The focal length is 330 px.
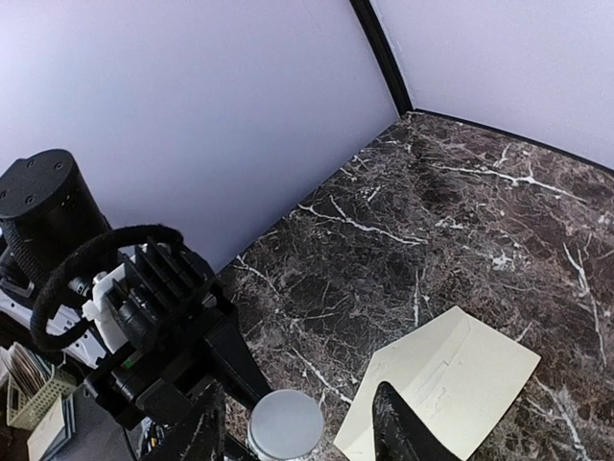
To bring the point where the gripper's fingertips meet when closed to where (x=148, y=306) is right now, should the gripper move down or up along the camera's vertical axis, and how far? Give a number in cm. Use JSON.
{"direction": "up", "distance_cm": 2.9}

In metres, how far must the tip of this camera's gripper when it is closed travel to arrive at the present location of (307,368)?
0.346

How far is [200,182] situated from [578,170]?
65.8 cm

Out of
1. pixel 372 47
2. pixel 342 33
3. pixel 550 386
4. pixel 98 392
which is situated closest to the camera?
pixel 98 392

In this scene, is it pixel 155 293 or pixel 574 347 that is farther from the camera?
pixel 574 347

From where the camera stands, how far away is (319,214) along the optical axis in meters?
0.611

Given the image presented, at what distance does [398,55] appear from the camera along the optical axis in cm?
63.9

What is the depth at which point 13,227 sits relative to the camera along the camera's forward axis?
0.125 metres

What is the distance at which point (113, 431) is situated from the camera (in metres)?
0.477

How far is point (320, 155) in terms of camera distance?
2.295ft

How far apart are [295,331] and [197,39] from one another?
1.659 ft

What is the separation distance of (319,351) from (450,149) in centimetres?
42.5

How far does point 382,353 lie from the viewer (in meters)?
0.345

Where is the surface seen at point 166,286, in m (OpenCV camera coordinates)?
(-0.041, 0.017, 0.096)

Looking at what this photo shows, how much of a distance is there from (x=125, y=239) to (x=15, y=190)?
110 millimetres

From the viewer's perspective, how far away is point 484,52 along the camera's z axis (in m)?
0.449

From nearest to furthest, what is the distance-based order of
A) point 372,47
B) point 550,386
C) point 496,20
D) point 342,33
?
1. point 550,386
2. point 496,20
3. point 342,33
4. point 372,47

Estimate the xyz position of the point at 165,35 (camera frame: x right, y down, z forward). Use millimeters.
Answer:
(-223, -329, 455)

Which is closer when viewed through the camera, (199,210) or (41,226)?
(41,226)

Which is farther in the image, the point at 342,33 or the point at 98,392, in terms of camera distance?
the point at 342,33

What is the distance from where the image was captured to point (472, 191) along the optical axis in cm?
46.8

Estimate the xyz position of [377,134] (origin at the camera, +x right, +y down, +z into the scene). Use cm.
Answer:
(19.2, -23.2, 75.7)

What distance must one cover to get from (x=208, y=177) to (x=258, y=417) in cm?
55.4

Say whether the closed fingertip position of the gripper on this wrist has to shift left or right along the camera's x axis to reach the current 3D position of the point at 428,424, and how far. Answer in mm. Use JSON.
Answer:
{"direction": "right", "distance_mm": 139}

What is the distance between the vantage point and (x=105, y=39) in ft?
1.342

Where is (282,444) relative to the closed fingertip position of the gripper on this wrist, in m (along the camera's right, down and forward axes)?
(-0.005, 0.013, -0.007)

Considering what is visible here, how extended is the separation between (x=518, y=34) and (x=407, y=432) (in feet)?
1.836
